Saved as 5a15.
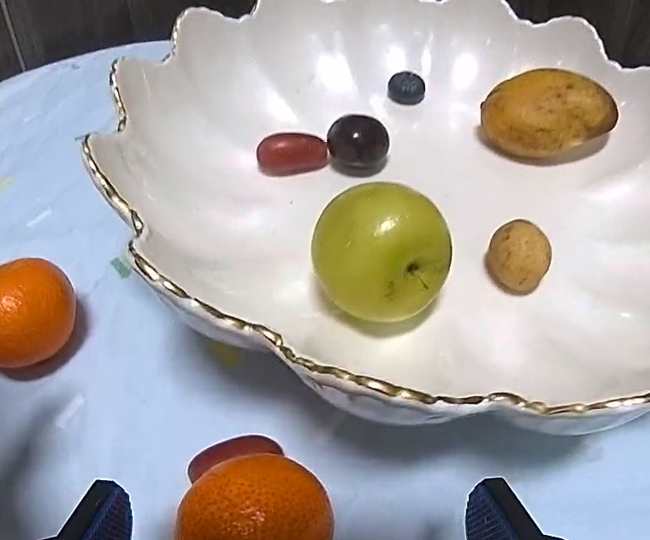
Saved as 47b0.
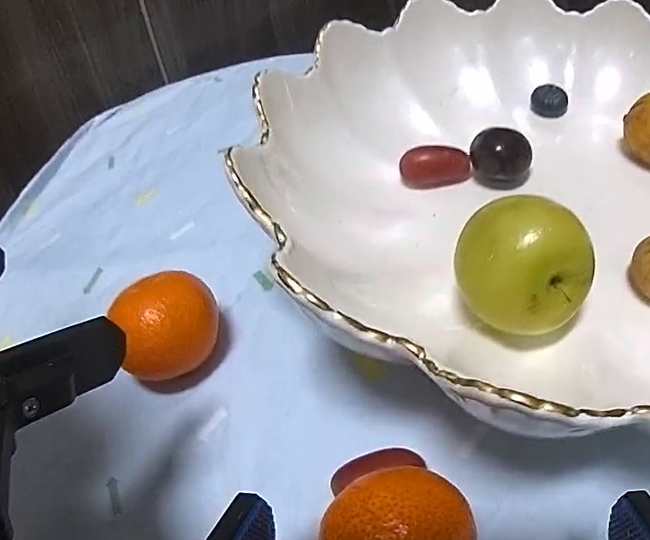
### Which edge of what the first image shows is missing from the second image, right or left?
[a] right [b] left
[a]

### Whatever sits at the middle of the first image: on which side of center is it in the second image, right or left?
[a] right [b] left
[a]

